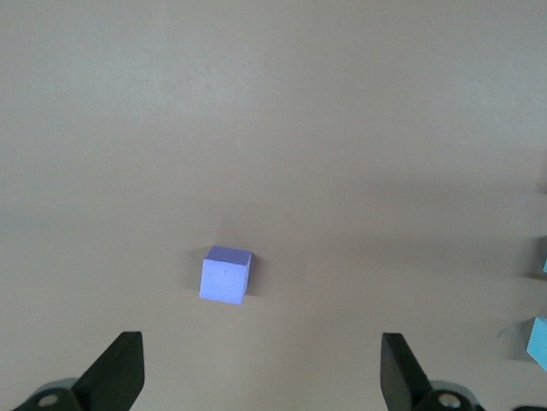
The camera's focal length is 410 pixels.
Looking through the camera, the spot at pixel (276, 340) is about 64.4 cm away.
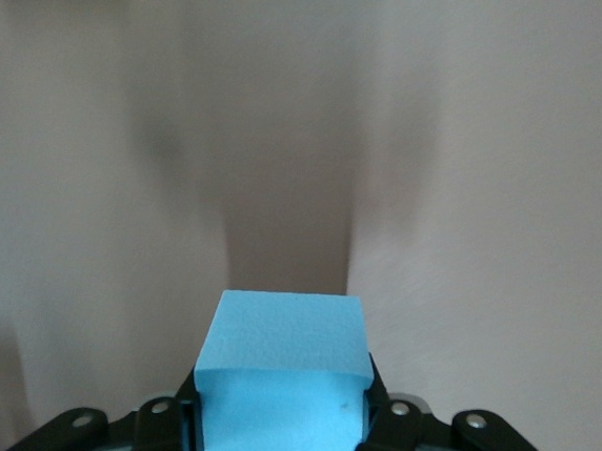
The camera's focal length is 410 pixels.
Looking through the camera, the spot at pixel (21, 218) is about 22.4 cm away.
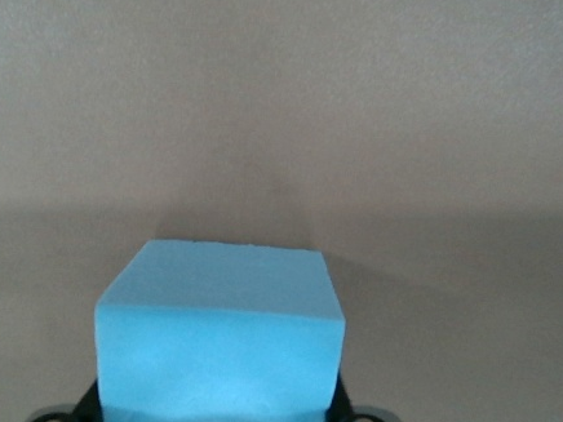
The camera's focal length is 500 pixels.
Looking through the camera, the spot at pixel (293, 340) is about 11.9 cm away.
